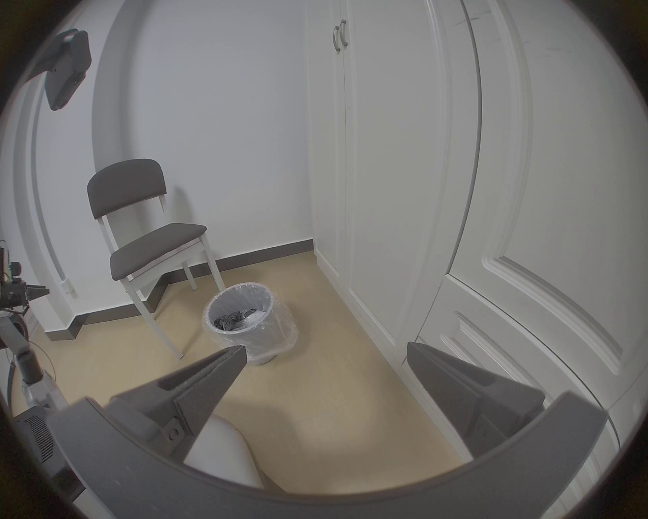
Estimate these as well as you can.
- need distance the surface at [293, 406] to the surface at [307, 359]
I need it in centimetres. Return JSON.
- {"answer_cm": 18.1}
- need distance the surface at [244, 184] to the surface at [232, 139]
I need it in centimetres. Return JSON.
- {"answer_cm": 27.2}
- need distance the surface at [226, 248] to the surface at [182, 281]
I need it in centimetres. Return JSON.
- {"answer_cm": 41.3}
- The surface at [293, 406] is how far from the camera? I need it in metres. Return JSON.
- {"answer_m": 0.446}
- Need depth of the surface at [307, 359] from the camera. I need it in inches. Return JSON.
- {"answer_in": 23.6}
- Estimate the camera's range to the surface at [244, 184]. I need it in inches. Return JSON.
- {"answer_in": 36.4}
